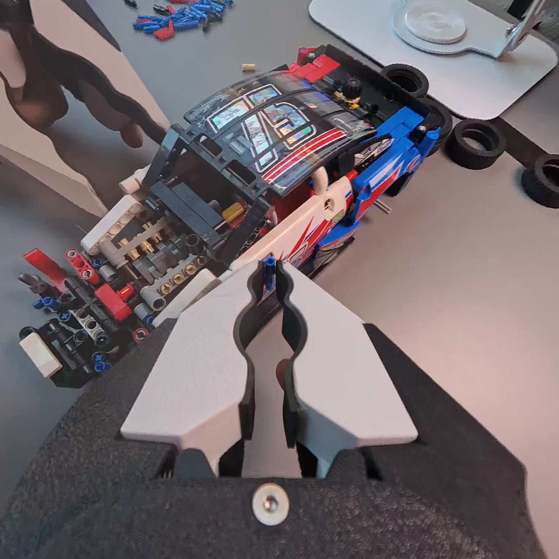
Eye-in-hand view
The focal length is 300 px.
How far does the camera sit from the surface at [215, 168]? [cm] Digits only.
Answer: 15.1
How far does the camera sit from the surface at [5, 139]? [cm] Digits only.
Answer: 14.8
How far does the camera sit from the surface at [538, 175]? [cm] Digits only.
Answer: 23.9
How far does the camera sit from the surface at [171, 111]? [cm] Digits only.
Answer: 26.0
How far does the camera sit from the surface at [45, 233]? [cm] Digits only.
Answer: 20.3
